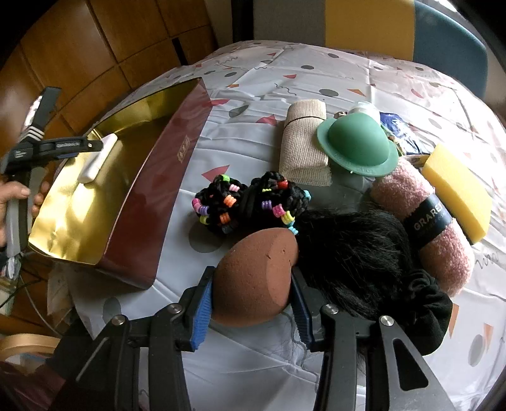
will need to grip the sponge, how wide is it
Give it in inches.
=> 1.6
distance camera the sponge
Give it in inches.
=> 3.5
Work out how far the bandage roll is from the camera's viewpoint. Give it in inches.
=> 5.8
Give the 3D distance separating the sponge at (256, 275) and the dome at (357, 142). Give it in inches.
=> 4.7
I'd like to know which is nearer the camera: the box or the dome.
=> dome
